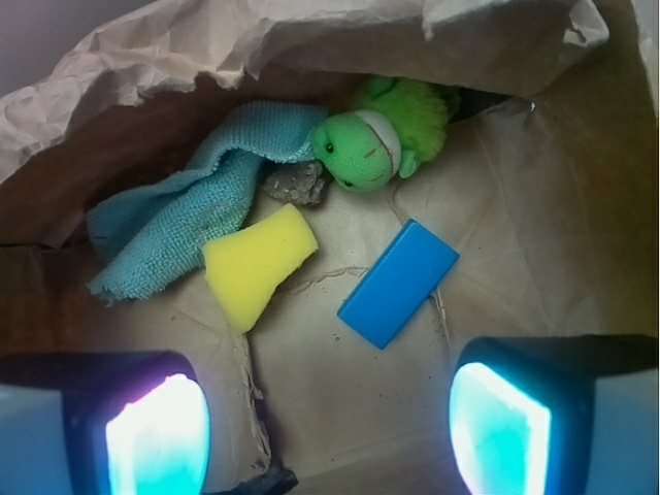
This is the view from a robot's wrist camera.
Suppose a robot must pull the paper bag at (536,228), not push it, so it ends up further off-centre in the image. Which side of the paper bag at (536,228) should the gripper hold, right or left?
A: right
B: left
A
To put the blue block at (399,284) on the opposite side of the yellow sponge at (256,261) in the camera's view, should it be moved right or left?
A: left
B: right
A
